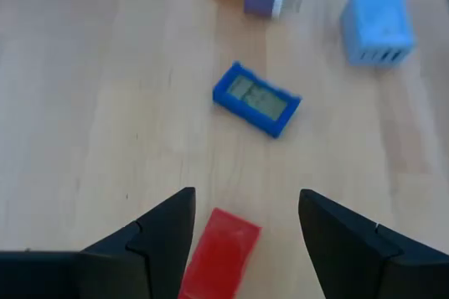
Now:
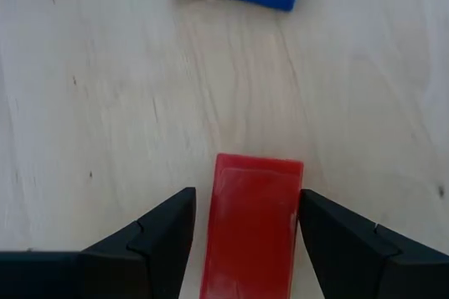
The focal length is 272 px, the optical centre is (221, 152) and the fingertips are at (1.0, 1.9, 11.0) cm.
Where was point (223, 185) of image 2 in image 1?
[212, 227]
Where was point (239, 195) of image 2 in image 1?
[219, 234]
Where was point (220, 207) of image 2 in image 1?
[206, 243]
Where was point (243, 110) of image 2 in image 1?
[233, 187]
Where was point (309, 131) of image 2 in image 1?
[268, 209]
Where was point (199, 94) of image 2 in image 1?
[210, 169]
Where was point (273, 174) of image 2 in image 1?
[243, 229]
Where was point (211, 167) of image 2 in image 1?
[207, 214]
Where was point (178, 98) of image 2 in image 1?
[196, 167]
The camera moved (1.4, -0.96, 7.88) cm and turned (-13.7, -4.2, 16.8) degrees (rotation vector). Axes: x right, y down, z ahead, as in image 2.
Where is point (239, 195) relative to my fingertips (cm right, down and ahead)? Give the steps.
Same point in image 1: (219, 234)
Lens distortion: small
Corrected for the turn = (219, 234) rotated by (13.7, 4.2, -16.8) degrees = (252, 162)
Parallax in y = 162 - 195 = -33 px
Pixels from centre = 162 - 152 = 10 px
Depth = (focal length × move down - pixels from centre × move ahead) / parallax = (272 × (-0.96) - 10 × 7.88) / (-33) = (-261.12 - 78.8) / (-33) = -339.92 / (-33) = 10.3 cm
Right of the camera = (x - centre x) × depth / focal length = (239 - 221) × 10.3 / 272 = 0.7 cm
Down from the camera = (y - centre y) × depth / focal length = (195 - 152) × 10.3 / 272 = 1.6 cm
Offset = (right, down, depth) - fingertips = (0.7, 1.6, 10.3) - (1.0, 1.9, 11.0) = (-0.3, -0.3, -0.7) cm
Between the fingers? yes
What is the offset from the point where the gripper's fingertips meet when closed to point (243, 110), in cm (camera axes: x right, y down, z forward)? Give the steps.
Same point in image 1: (233, 187)
Lens distortion: small
Corrected for the turn = (233, 187) rotated by (13.7, 4.2, -16.8) degrees = (253, 115)
Parallax in x = 253 - 243 = 10 px
Pixels from centre = 253 - 221 = 32 px
Depth = (focal length × move right - pixels from centre × move ahead) / parallax = (272 × 1.4 - 32 × 7.88) / 10 = (380.8 - 252.16) / 10 = 128.64 / 10 = 12.9 cm
Right of the camera = (x - centre x) × depth / focal length = (243 - 221) × 12.9 / 272 = 1.0 cm
Down from the camera = (y - centre y) × depth / focal length = (110 - 152) × 12.9 / 272 = -2.0 cm
Offset = (right, down, depth) - fingertips = (1.0, -2.0, 12.9) - (1.0, 1.9, 11.0) = (0.0, -3.9, 1.9) cm
Between the fingers? no
